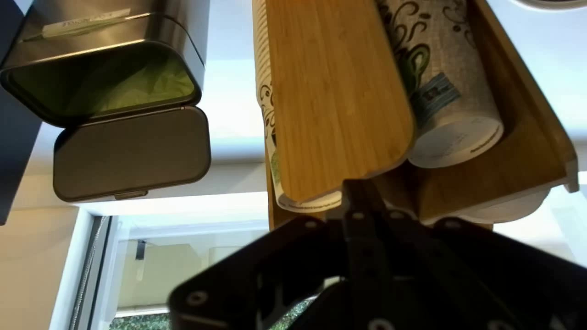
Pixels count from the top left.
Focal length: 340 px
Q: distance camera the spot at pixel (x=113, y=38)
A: I'd estimate 15.7 inches.
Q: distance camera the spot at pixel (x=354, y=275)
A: I'd estimate 3.4 inches.
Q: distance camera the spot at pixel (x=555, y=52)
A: I'd estimate 29.9 inches.
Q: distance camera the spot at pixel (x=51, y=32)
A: I'd estimate 16.4 inches.
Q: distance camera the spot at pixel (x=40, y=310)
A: I'd estimate 31.7 inches.
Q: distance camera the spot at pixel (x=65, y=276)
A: I'd estimate 34.2 inches.
